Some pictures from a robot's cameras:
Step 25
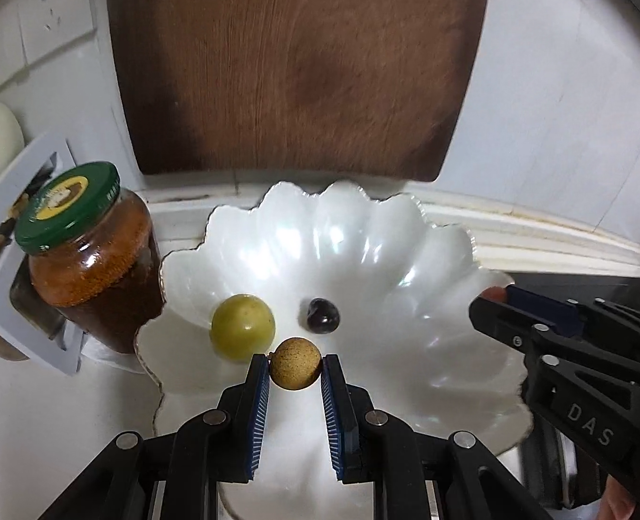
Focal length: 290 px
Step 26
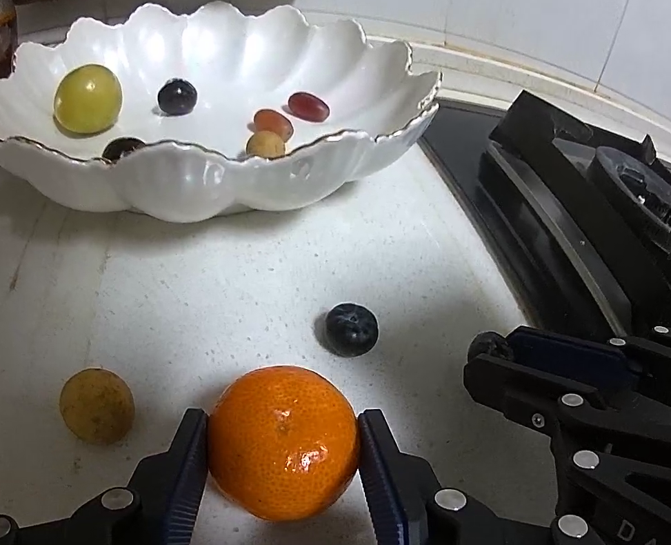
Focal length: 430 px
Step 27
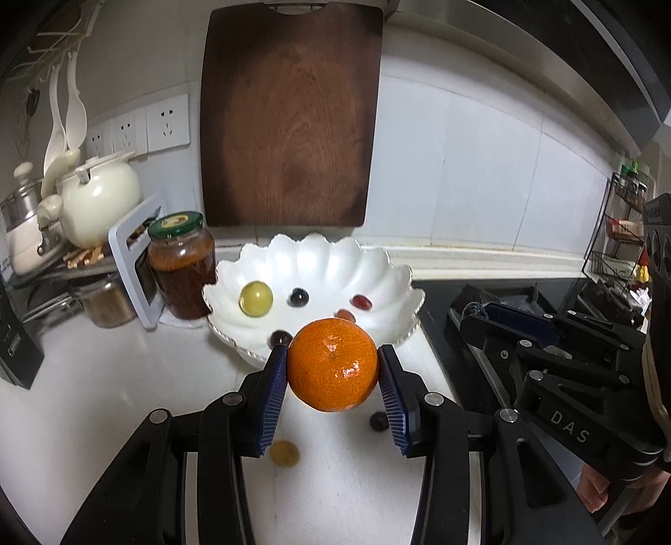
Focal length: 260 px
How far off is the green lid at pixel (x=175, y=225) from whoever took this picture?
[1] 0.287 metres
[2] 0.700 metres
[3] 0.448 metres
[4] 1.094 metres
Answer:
[1]
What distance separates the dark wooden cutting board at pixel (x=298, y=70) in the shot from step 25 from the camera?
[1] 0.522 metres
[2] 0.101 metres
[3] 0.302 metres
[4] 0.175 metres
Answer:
[4]
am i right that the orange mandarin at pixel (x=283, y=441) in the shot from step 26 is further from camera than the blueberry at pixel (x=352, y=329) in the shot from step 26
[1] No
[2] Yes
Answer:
[1]
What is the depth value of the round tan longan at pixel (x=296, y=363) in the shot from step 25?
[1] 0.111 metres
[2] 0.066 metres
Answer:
[1]
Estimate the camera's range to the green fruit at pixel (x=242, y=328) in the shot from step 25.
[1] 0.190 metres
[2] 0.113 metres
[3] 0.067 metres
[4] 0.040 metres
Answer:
[1]
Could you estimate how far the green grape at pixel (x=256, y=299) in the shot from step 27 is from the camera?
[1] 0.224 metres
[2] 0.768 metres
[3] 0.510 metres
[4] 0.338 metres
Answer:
[4]
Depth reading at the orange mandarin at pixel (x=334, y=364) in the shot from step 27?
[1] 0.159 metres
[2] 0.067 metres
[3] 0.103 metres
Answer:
[3]
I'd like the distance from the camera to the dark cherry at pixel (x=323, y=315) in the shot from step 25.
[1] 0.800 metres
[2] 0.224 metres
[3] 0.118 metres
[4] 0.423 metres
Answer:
[2]
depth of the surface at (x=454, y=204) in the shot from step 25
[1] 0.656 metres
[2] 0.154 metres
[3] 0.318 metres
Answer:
[3]
